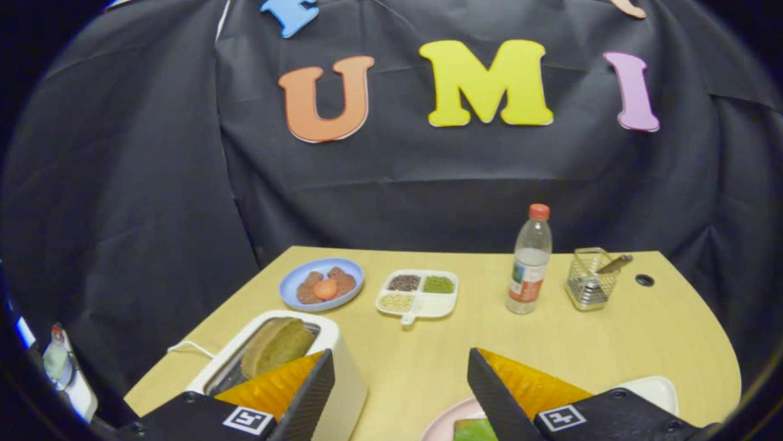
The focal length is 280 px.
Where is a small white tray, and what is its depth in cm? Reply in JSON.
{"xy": [433, 305], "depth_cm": 51.8}
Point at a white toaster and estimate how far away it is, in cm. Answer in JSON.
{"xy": [335, 429], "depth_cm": 21.4}
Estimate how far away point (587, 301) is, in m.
0.443
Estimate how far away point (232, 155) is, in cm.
77.8
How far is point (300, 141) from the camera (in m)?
0.782
